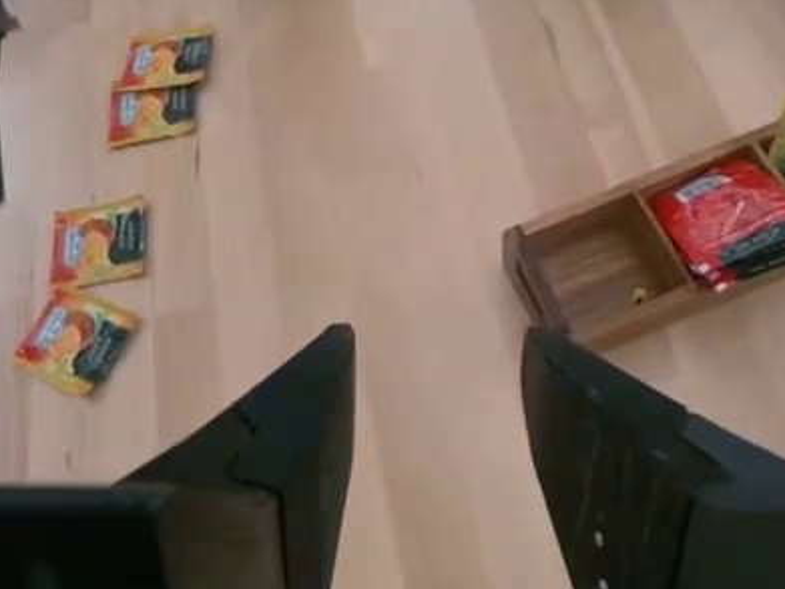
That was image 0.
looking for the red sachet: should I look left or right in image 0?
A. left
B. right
B
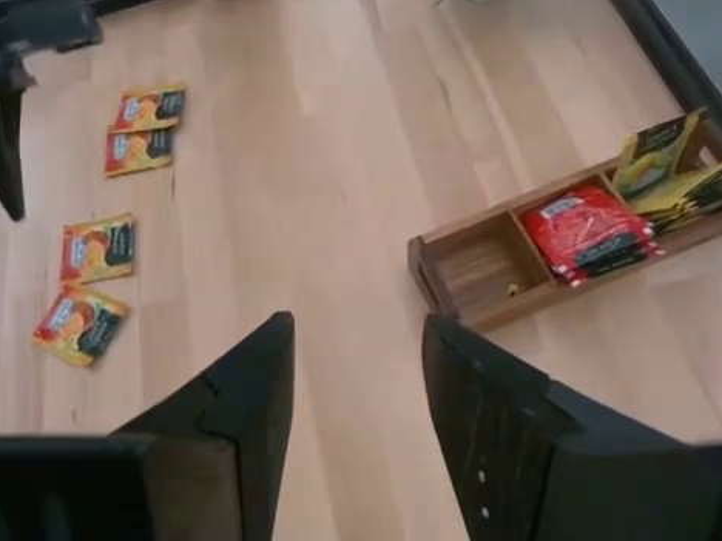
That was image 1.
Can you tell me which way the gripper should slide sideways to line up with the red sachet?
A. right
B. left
A
